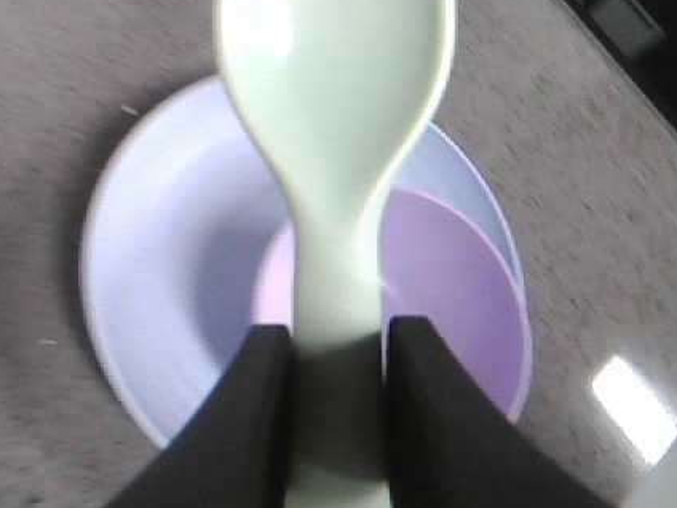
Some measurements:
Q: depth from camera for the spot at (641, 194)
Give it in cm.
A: About 49.3 cm
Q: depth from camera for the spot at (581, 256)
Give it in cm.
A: About 46.1 cm
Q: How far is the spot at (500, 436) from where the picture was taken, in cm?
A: About 8.7 cm
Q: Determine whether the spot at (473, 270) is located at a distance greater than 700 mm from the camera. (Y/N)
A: N
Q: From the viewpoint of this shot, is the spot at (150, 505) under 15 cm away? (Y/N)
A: Y
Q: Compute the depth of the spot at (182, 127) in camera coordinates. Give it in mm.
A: About 376 mm
